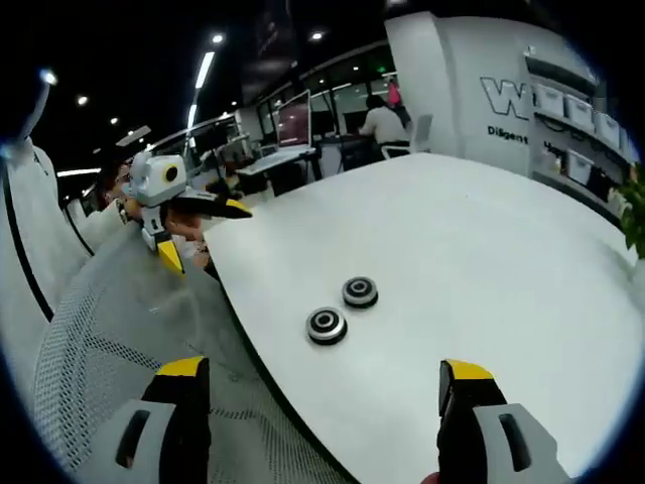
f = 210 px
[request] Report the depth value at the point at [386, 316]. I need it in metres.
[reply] 0.234 m.
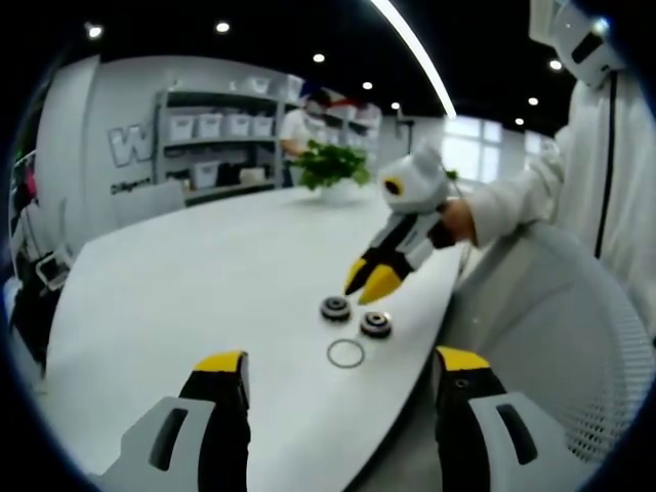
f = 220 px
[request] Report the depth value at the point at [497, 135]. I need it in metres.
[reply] 3.357 m.
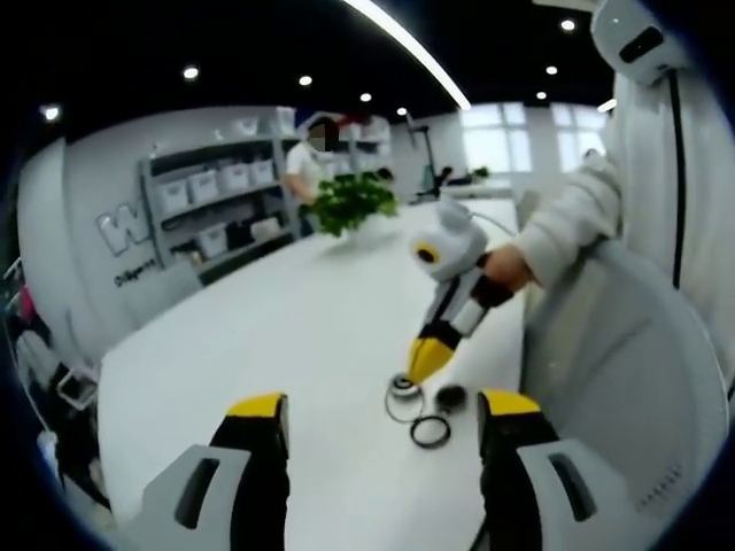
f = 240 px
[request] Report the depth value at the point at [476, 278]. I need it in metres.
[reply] 0.233 m.
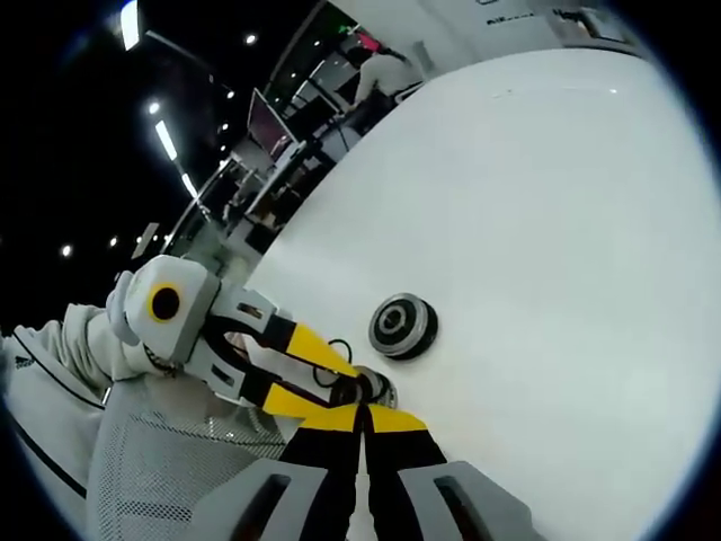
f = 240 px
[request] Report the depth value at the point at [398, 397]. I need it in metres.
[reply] 0.136 m.
